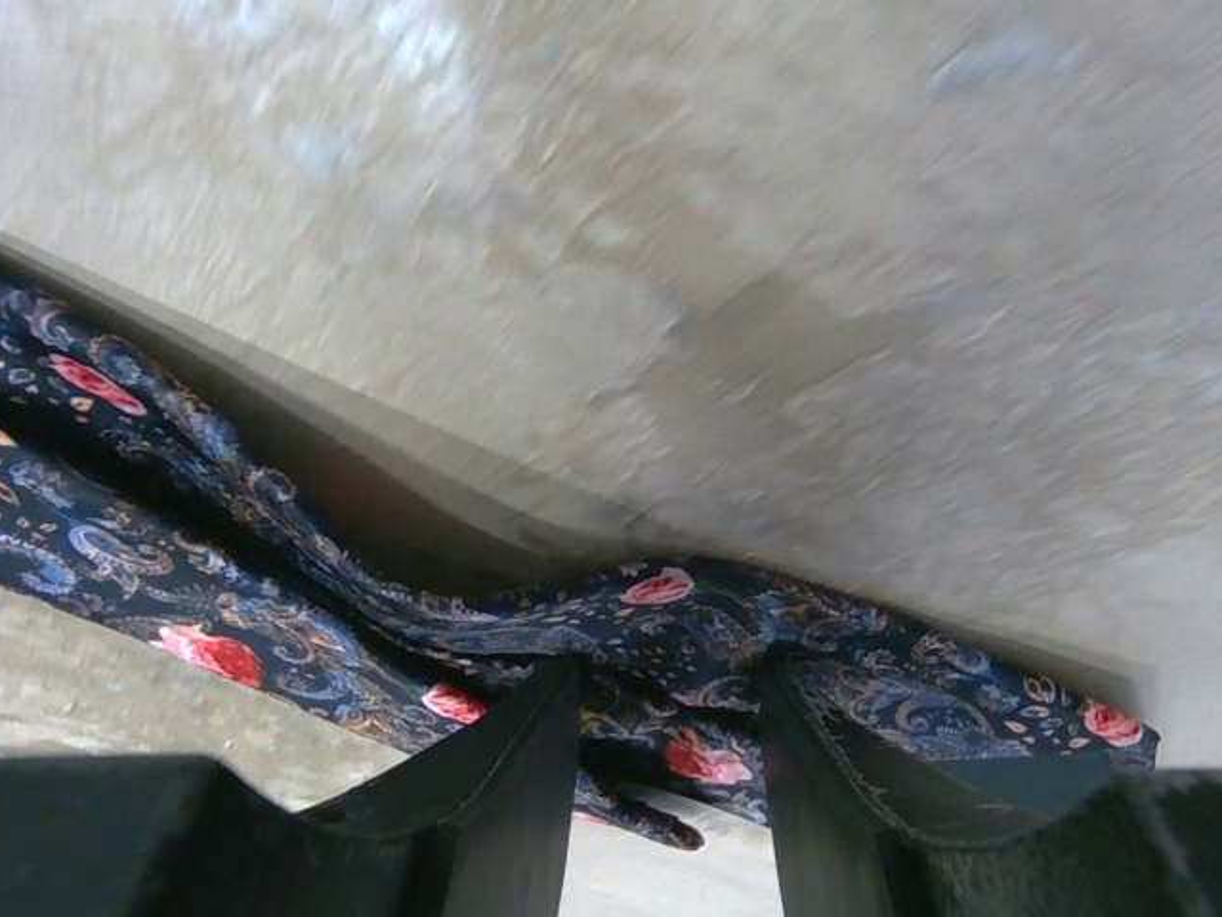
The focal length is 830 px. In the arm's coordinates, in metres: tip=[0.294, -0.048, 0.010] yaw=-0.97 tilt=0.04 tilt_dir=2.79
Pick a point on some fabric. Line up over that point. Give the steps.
Fabric: pixel (56, 472)
Going straight down, the gripper lands at: (668, 673)
Offset right in the image ≈ -0.086 m
Offset up in the image ≈ 0.047 m
Image right, in the arm's axes = (cos(yaw), sin(yaw)) = (cos(-0.97), sin(-0.97)) = (0.565, -0.825)
Image up, in the arm's axes = (-sin(yaw), cos(yaw)) = (0.825, 0.565)
Move = offset right × image right + offset up × image up = -0.086 × (0.565, -0.825) + 0.047 × (0.825, 0.565) = (-0.010, 0.098) m
Target = tip + move = (0.294, -0.048) + (-0.010, 0.098) = (0.284, 0.050) m
Length of the move = √((-0.010)² + 0.098²) = 0.099 m
Lined up already (within 0.02 m)? 0.099 ≥ 0.02, so no
